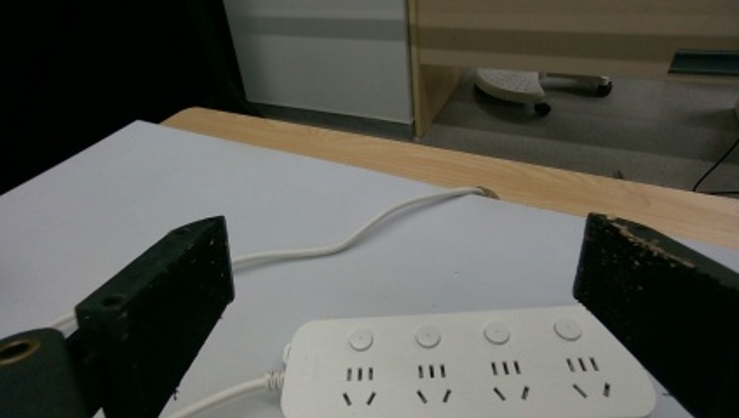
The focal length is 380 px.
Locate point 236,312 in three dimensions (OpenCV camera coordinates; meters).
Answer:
(-0.108, 0.084, 0.307)

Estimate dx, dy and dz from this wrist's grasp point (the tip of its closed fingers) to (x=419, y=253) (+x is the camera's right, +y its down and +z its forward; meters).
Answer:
(0.035, 0.033, 0.222)

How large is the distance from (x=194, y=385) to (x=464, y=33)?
1.376 m

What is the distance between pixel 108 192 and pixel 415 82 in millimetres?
1192

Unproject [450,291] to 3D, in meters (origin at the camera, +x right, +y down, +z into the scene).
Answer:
(0.064, 0.066, 0.299)

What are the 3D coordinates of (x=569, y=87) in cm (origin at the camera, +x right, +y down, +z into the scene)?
(99.4, -60.1, 187.1)

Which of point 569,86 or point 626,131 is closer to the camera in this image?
point 626,131

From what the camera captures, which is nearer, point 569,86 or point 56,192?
point 56,192

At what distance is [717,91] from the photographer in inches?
66.42

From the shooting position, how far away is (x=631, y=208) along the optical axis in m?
0.371

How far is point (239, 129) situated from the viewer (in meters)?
0.613

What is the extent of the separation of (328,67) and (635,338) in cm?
161.2

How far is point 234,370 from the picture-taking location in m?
0.267

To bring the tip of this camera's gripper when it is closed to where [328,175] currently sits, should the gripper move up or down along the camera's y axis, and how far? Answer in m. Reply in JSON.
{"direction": "up", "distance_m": 0.046}

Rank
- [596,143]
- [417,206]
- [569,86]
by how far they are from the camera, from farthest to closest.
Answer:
[569,86] > [596,143] > [417,206]

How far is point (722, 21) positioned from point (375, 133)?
113.7cm

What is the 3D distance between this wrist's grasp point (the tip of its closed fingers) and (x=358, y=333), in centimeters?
15.1

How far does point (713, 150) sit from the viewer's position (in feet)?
4.454

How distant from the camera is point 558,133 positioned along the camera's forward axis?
156.0 centimetres

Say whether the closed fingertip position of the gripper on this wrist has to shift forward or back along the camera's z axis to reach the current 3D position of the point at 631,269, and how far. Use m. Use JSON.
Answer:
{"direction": "back", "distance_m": 0.035}

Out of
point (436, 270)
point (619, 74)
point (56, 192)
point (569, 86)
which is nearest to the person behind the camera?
point (436, 270)

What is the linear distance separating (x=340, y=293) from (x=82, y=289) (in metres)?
0.246

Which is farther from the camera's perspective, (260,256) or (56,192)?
(56,192)

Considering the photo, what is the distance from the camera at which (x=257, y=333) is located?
0.949 ft

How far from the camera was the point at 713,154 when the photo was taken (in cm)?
134.0

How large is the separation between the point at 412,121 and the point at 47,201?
4.170 feet

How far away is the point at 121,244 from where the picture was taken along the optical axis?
395 millimetres
